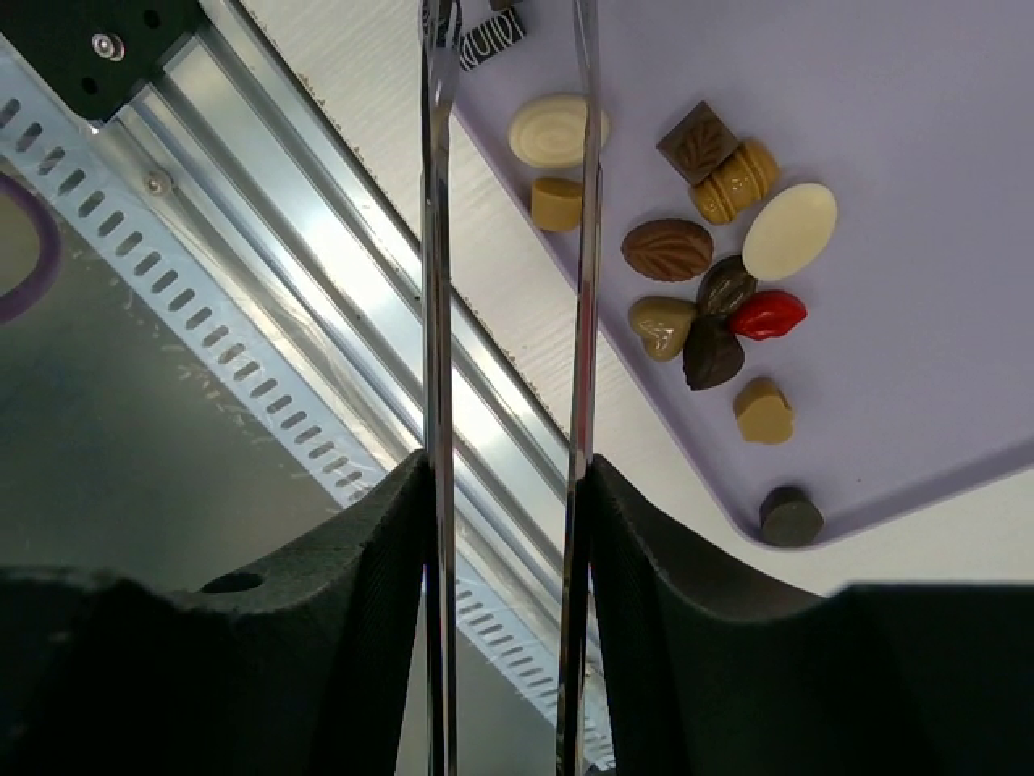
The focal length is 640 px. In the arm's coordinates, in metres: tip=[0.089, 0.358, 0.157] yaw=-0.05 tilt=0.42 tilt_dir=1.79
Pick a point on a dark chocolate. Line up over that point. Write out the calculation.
Dark chocolate: at (713, 354)
Going straight down, the gripper lands at: (552, 280)
Error right in the picture ≈ 0.069 m
Error up in the picture ≈ -0.022 m
Picture right, in the arm's axes = (cos(yaw), sin(yaw)) = (cos(-0.05), sin(-0.05)) = (0.999, -0.050)
Picture up, in the arm's axes = (-sin(yaw), cos(yaw)) = (0.050, 0.999)
Move = error right * picture right + error up * picture up = 0.069 * (0.999, -0.050) + (-0.022) * (0.050, 0.999) = (0.068, -0.025) m
Target = tip + move = (0.089, 0.358) + (0.068, -0.025) = (0.157, 0.333) m
Length of the move = sqrt(0.068^2 + (-0.025)^2) = 0.072 m
Lined up to begin with (within 0.02 m)? 0.072 >= 0.02, so no
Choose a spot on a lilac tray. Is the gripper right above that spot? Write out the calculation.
Lilac tray: at (895, 104)
Going straight down, the gripper lands at: (552, 280)
Error right in the picture ≈ 0.123 m
Error up in the picture ≈ 0.073 m
Picture right, in the arm's axes = (cos(yaw), sin(yaw)) = (cos(-0.05), sin(-0.05)) = (0.999, -0.050)
Picture up, in the arm's axes = (-sin(yaw), cos(yaw)) = (0.050, 0.999)
Move = error right * picture right + error up * picture up = 0.123 * (0.999, -0.050) + 0.073 * (0.050, 0.999) = (0.127, 0.067) m
Target = tip + move = (0.089, 0.358) + (0.127, 0.067) = (0.216, 0.425) m
Length of the move = sqrt(0.127^2 + 0.067^2) = 0.144 m
Lined up (within 0.02 m)? 0.144 >= 0.02, so no
